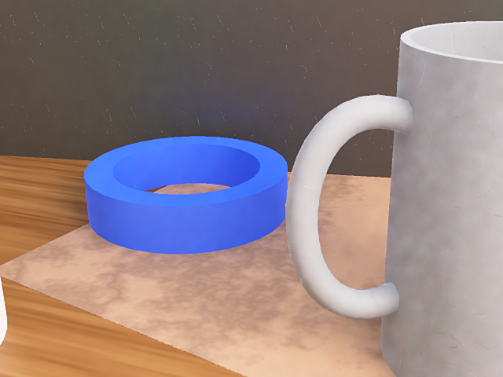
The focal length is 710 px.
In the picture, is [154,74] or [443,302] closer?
[443,302]

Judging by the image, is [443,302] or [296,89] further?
[296,89]

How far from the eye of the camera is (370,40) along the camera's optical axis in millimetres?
386

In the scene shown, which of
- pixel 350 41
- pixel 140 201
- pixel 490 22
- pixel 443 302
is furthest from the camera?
pixel 350 41

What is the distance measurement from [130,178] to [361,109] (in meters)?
0.208

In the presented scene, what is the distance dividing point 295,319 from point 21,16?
0.263 metres

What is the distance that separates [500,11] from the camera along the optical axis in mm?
368

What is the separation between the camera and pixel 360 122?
8.02 inches

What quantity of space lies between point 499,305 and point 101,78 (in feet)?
0.959

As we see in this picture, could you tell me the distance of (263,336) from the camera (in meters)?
0.262

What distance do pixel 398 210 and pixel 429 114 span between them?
0.037 m

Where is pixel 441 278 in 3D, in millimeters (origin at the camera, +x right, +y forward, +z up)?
(57, 210, -27)

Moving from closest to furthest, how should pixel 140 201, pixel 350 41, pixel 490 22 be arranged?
1. pixel 490 22
2. pixel 140 201
3. pixel 350 41

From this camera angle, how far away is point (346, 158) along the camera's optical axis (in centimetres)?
41.4

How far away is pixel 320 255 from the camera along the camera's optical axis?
0.220 m

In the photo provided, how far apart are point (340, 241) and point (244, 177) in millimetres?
79

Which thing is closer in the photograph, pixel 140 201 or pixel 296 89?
pixel 140 201

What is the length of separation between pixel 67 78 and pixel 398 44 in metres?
0.197

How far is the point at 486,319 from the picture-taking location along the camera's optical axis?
0.675 ft

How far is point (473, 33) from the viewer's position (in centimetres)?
24.4

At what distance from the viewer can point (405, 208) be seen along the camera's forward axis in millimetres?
218

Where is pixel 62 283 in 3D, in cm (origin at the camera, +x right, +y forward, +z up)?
(-8.1, 30.1, -4.0)

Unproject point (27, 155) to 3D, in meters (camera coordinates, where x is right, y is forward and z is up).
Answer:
(-0.144, 0.455, 0.021)
